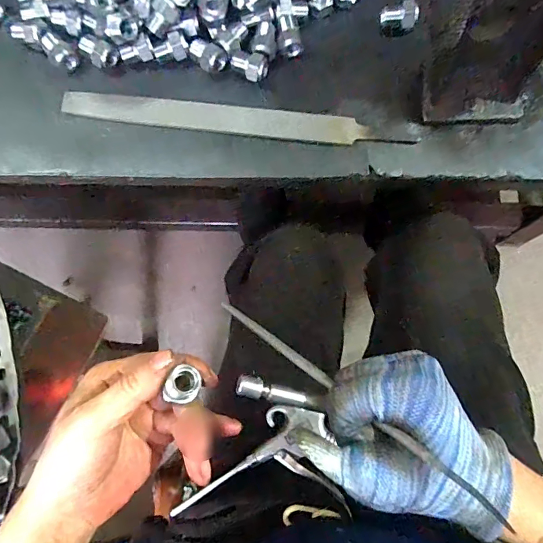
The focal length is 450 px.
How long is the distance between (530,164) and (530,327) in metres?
0.694

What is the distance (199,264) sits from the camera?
0.994 m

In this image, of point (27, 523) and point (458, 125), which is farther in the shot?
point (458, 125)

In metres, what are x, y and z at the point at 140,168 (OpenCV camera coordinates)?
(-0.114, -0.090, 0.387)

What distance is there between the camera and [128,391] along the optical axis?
0.819 feet

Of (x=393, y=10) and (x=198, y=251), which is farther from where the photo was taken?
(x=198, y=251)

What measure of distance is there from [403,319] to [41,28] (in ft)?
1.402

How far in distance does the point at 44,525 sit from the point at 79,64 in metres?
0.355

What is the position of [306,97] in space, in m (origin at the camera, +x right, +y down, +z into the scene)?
(0.032, -0.157, 0.402)

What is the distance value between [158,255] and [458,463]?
2.760 ft

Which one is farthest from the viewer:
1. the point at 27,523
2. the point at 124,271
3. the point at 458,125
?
the point at 124,271

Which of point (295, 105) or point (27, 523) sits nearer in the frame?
point (27, 523)

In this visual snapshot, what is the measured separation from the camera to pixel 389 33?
1.278 ft

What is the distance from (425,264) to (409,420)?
0.255 meters

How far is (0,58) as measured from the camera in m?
0.422

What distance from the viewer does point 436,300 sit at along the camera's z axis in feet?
1.443

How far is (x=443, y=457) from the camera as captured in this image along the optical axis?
216mm

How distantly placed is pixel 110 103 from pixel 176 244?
1.994 feet

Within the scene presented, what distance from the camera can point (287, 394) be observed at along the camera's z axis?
248 mm

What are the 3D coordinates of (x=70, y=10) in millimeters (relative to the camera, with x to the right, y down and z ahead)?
(-172, -224, 381)

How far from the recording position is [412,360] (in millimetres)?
242

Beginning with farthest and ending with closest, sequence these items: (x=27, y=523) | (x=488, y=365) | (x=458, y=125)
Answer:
1. (x=488, y=365)
2. (x=458, y=125)
3. (x=27, y=523)

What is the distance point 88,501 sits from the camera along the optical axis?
0.258 meters
